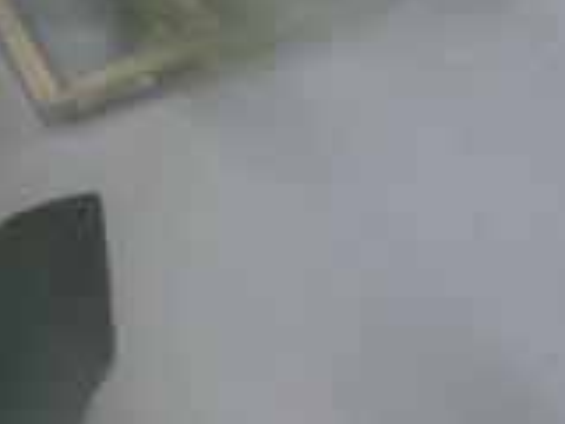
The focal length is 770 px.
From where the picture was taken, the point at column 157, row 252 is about 254 millimetres away.
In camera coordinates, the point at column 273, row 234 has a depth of 252 millimetres.
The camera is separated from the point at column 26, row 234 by 88 millimetres.
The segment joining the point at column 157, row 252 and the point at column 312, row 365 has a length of 67 millimetres.
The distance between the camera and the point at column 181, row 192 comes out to 270 millimetres.
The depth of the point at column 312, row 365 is 219 millimetres.
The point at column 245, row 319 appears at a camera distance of 232 millimetres.
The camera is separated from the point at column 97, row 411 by 222 millimetres.
